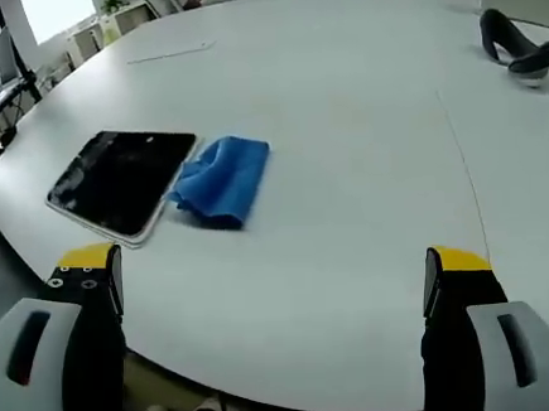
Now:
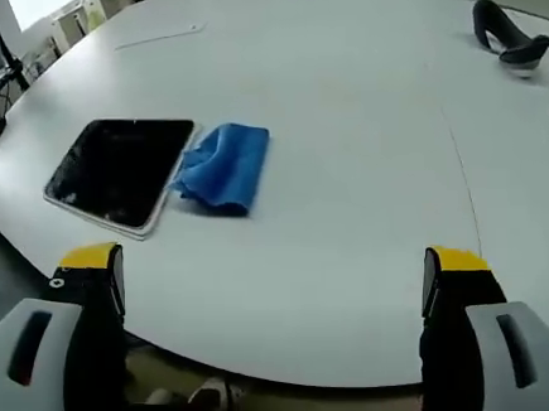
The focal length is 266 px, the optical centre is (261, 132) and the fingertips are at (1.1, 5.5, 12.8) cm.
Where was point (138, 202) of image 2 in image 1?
[135, 210]
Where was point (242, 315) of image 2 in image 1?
[232, 330]
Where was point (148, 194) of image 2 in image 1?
[146, 203]
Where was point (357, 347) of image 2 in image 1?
[353, 367]
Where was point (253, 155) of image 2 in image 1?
[251, 168]
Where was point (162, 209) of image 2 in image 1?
[158, 219]
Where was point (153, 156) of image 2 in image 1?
[154, 167]
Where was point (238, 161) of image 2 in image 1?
[236, 173]
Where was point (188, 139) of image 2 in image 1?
[189, 151]
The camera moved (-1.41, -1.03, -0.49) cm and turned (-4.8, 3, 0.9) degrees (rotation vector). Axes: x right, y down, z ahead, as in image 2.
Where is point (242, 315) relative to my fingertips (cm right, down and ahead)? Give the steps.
Same point in image 1: (232, 330)
Lens distortion: too large to triangulate
Estimated depth ≈ 16.9 cm
Right of the camera ≈ -1.4 cm
Down from the camera ≈ 14.1 cm
Offset = (right, down, depth) − fingertips = (-1.4, 14.1, 16.9) − (1.1, 5.5, 12.8) = (-2.5, 8.6, 4.1) cm
Would the fingertips close on that exact spot? no
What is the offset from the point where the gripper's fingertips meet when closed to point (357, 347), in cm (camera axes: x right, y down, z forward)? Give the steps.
Same point in image 1: (353, 367)
Lens distortion: too large to triangulate
Estimated depth ≈ 13.5 cm
Right of the camera ≈ 7.0 cm
Down from the camera ≈ 15.5 cm
Offset = (right, down, depth) − fingertips = (7.0, 15.5, 13.5) − (1.1, 5.5, 12.8) = (5.9, 10.0, 0.7) cm
Would the fingertips close on that exact spot? no
